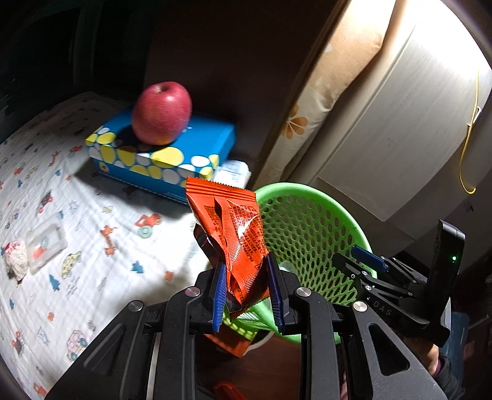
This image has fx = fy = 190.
Question: Do you know how wide the orange snack wrapper at pixel (x=228, y=231) is? Answer in a sentence.
Answer: The real-world width of the orange snack wrapper at pixel (x=228, y=231) is close to 42 mm.

Question: Roughly how far is the orange snack wrapper at pixel (x=228, y=231) from the red apple at pixel (x=161, y=114) in the actual scene? Answer in a sentence.
Answer: The Euclidean distance from the orange snack wrapper at pixel (x=228, y=231) to the red apple at pixel (x=161, y=114) measures 170 mm.

Question: Find the real distance, not the image one, between the blue tissue box at pixel (x=159, y=170) and the green basket at pixel (x=306, y=227). Answer in a sentence.
Answer: The distance separating the blue tissue box at pixel (x=159, y=170) and the green basket at pixel (x=306, y=227) is roughly 306 mm.

